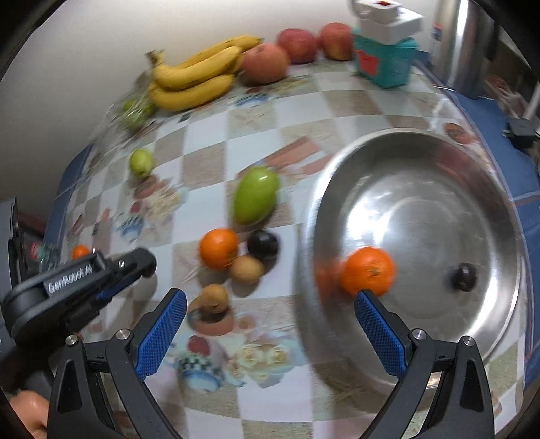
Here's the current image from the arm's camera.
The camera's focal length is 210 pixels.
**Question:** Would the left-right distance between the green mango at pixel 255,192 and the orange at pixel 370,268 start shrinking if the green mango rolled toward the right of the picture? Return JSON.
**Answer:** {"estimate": "yes"}

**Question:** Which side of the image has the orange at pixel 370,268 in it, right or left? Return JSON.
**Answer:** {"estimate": "right"}

